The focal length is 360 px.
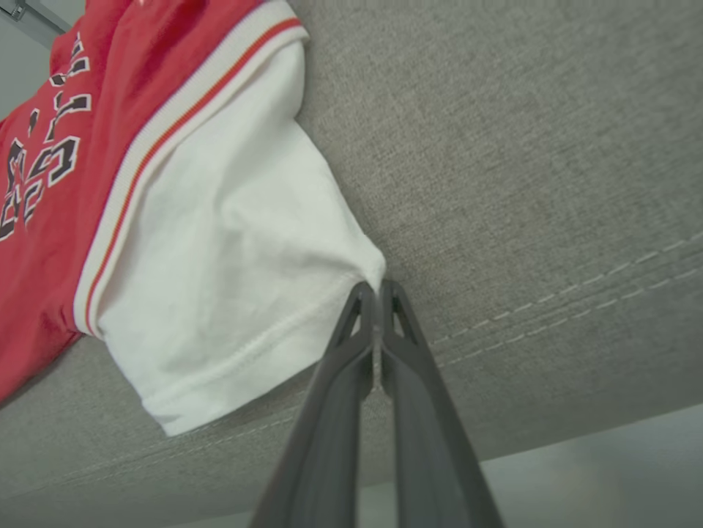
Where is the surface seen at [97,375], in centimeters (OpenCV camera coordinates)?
(-12.2, 5.4, 17.6)

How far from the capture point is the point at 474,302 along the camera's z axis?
0.336 feet

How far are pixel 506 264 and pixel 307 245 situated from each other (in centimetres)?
5.7

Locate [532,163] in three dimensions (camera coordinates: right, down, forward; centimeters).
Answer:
(4.7, -2.6, 9.2)

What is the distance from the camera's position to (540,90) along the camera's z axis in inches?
3.62

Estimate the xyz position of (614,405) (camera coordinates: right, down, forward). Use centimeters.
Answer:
(8.2, 4.4, 10.9)

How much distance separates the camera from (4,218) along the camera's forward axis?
9.43 inches

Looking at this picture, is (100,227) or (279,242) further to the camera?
(100,227)

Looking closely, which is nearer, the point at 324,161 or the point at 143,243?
the point at 324,161

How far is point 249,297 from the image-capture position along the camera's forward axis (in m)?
0.119

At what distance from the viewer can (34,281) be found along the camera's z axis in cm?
18.8

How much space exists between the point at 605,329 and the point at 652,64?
67 millimetres

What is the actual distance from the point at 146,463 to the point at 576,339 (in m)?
0.191

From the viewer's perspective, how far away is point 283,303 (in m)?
0.117

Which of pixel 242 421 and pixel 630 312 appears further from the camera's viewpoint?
pixel 242 421

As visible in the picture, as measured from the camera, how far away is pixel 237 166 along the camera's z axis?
0.118 metres

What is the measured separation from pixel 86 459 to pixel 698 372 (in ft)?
0.871

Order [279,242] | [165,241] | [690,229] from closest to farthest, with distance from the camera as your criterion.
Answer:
[690,229]
[279,242]
[165,241]

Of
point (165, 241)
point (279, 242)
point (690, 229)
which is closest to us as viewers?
point (690, 229)

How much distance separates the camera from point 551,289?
95 mm

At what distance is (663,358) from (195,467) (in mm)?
185

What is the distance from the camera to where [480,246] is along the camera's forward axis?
99 millimetres
